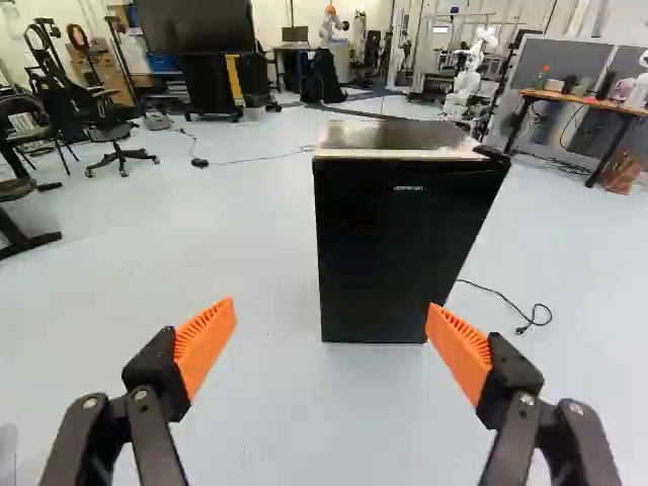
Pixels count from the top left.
Prompt: Could you estimate how far the point at (255, 195) is from the camera?
Response: 2.05 m.

Prompt: Could you estimate how far the big dark screen @ (197, 35) is from the camera?
Response: 2.94 m.

Prompt: Could you estimate how far the point at (213, 89) is from the camera?
Response: 3.71 m.

Prompt: Could you estimate how far the point at (183, 148) is from the camera?
Response: 3.01 m.

Prompt: Could you estimate how far the point at (276, 245) is from the camera?
Response: 1.54 m.

Prompt: Could you estimate how far the point at (312, 383) is from the camera?
Response: 0.90 m.

